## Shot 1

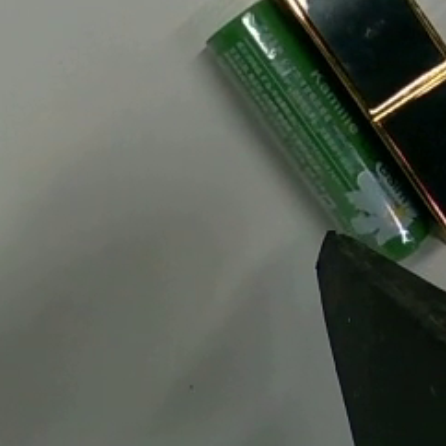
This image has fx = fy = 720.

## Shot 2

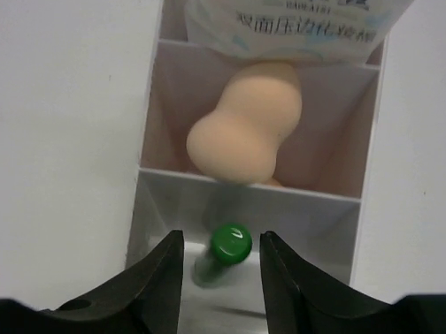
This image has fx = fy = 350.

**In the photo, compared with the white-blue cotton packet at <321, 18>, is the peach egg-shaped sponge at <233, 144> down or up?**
down

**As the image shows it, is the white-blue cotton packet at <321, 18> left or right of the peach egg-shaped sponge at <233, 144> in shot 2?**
right

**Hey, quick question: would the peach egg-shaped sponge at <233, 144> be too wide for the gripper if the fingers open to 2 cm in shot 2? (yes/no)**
yes

